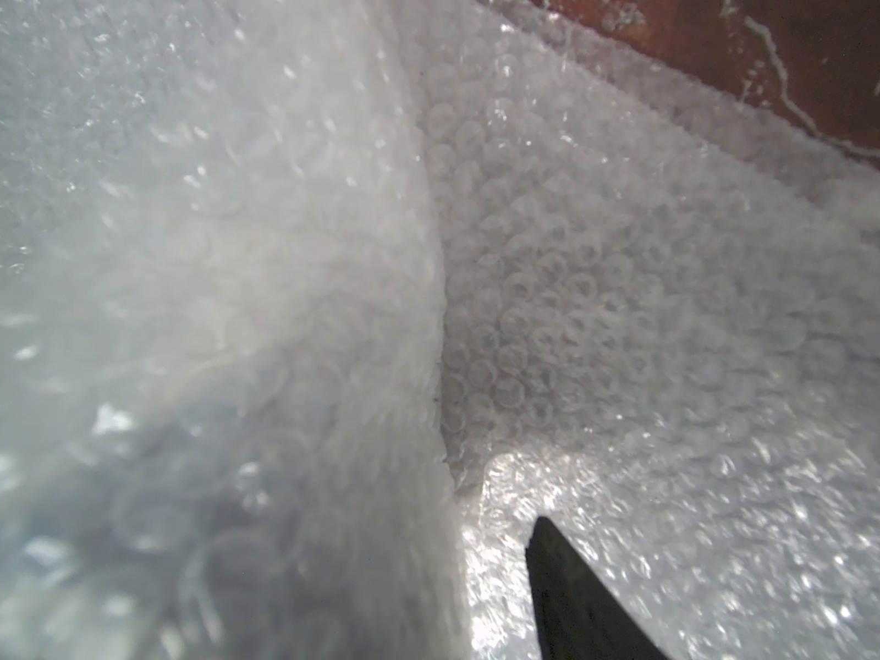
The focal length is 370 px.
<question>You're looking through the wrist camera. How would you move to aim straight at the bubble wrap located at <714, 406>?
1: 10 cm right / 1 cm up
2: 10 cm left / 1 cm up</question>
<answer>1</answer>
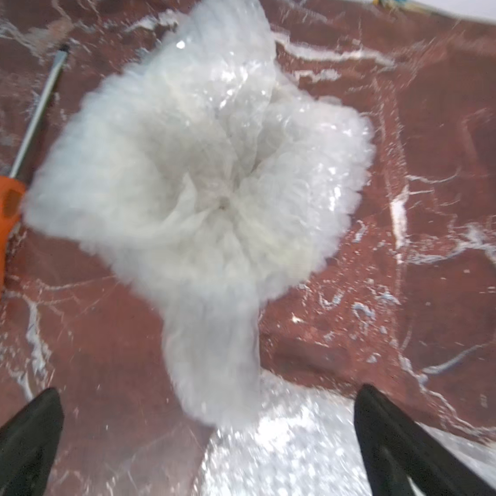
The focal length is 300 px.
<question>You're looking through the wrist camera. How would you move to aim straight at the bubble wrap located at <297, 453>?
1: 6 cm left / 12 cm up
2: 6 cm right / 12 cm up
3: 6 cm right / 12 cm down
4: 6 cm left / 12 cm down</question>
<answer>3</answer>
